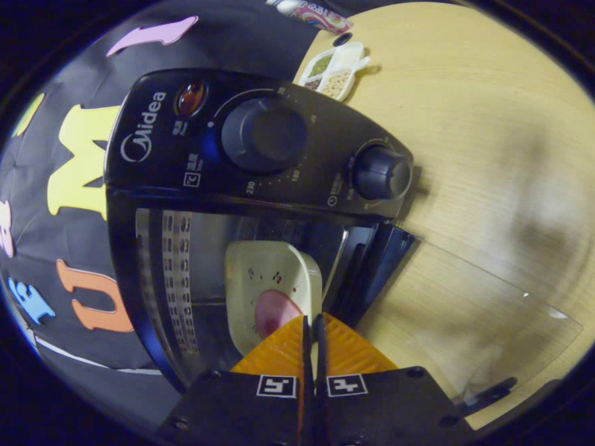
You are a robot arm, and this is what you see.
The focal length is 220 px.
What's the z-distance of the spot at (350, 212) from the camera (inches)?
4.7 in
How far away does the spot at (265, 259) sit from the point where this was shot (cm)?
18.3 cm
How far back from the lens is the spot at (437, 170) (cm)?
14.5 cm
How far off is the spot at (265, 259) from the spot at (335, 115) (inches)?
5.5 in
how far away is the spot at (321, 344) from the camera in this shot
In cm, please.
9.7 cm
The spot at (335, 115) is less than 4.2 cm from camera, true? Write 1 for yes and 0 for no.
0
